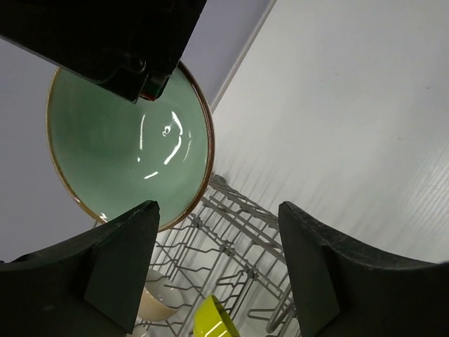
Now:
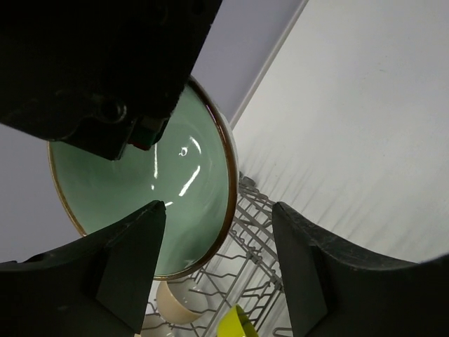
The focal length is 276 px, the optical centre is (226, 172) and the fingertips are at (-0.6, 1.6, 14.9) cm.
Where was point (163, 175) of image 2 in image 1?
[147, 150]
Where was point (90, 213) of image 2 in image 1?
[83, 180]
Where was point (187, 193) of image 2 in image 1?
[169, 164]
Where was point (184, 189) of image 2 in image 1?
[166, 160]
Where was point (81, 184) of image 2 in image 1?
[75, 154]
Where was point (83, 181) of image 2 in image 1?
[77, 151]
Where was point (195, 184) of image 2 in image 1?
[175, 158]
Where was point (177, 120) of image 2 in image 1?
[164, 100]
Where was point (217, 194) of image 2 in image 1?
[195, 169]
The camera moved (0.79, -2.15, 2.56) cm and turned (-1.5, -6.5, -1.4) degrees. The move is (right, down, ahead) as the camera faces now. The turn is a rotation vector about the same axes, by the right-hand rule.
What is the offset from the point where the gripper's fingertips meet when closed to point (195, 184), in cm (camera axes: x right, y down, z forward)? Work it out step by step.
Same point in image 1: (175, 158)
Lens distortion: small
Corrected for the turn = (175, 158) rotated by (1.5, 6.5, 1.4) degrees = (207, 150)
Disparity in y = 150 - 184 = -34 px
Pixels from centre = 150 - 172 = -22 px
Depth = (focal length · move down - pixels from centre · move ahead) / disparity = (276 · (-2.15) - (-22) · 2.56) / (-34) = (-593.4 - (-56.32)) / (-34) = -537.08 / (-34) = 15.8 cm
Right of the camera = (x - centre x) · depth / focal length = (195 - 226) · 15.8 / 276 = -1.8 cm
Down from the camera = (y - centre y) · depth / focal length = (184 - 172) · 15.8 / 276 = 0.7 cm
Offset = (right, down, depth) - fingertips = (-1.8, 0.7, 15.8) - (-0.6, 1.6, 14.9) = (-1.2, -0.9, 0.9) cm
Between the fingers? maybe
